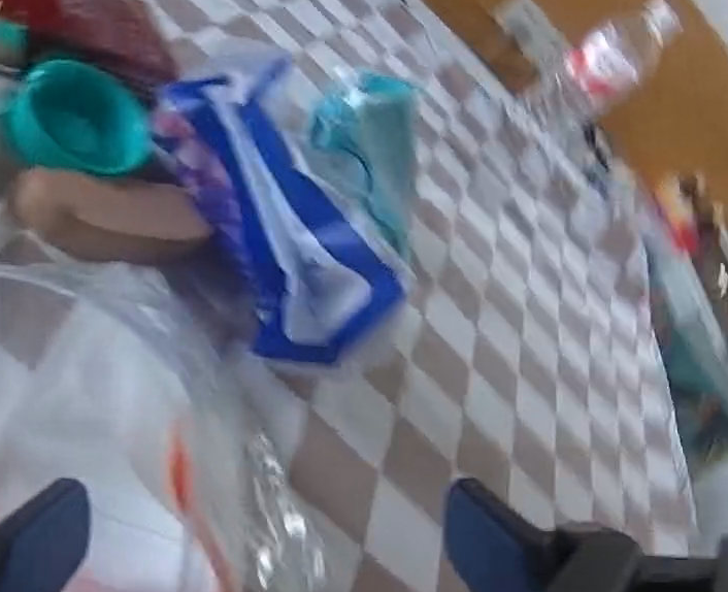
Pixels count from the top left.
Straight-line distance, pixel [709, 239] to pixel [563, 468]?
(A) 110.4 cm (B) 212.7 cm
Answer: A
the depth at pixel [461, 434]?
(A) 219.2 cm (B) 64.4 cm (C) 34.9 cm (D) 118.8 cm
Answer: C
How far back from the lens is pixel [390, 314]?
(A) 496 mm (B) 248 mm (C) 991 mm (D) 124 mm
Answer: B
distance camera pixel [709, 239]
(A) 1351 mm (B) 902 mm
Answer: A
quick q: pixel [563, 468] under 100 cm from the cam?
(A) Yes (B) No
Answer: A
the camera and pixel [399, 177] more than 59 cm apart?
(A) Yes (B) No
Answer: B
